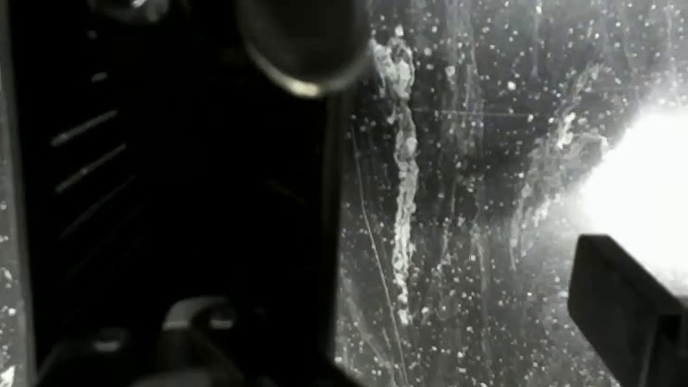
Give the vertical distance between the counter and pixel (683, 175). 0.0 centimeters.
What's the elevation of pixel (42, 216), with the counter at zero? 9.4 centimeters.
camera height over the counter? 23.1 centimeters.
